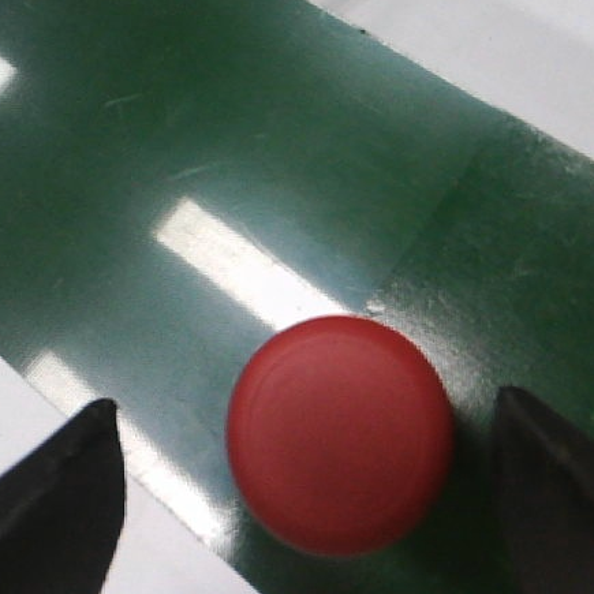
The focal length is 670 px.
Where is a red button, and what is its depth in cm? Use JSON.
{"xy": [340, 423], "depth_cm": 12.6}
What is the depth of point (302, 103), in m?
0.210
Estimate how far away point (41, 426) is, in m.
0.276
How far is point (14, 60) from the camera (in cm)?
23.5
